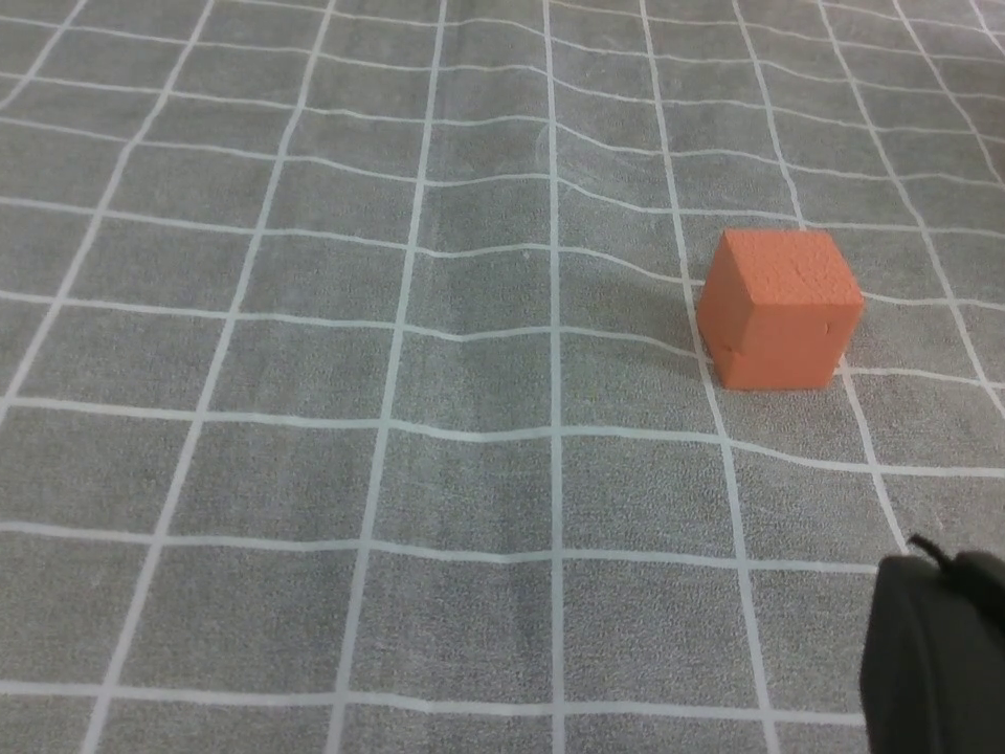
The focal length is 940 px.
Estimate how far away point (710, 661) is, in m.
0.22
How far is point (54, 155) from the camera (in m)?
0.32
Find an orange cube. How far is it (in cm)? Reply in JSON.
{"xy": [783, 309], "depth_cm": 26.8}
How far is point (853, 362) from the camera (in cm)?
30.4
